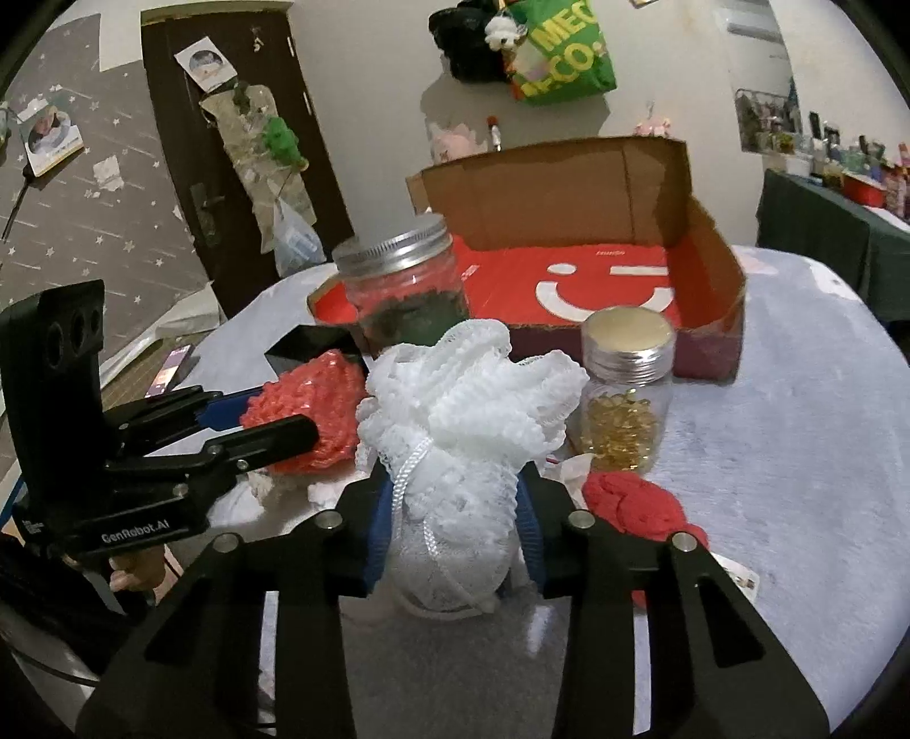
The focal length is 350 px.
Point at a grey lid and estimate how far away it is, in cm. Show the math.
Location: (427, 237)
Opposite edges: (339, 271), (447, 228)
Apparent size = sqrt((447 - 339)^2 + (271 - 228)^2) = 116 px
Physical size ≈ 5.0 cm
Distance from the camera = focal length * physical size / apparent size = 350 * 5.0 / 116 = 15.1 cm
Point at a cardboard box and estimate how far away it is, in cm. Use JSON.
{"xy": [586, 191], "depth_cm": 36.7}
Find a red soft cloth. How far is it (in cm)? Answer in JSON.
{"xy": [323, 388], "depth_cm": 16.6}
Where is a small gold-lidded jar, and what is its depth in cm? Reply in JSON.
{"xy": [627, 345], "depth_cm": 11.9}
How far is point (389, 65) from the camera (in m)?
1.04
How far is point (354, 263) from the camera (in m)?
0.14
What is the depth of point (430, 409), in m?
0.10
